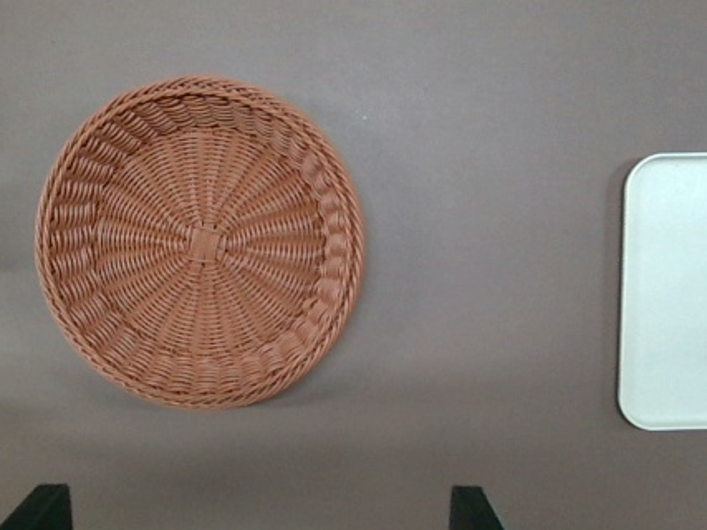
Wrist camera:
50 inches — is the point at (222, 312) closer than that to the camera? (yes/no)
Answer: yes
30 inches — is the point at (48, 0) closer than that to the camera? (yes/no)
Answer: yes
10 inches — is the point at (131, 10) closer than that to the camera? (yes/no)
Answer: no
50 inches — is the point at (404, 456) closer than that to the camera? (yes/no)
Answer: yes
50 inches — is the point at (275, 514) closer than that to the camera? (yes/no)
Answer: yes
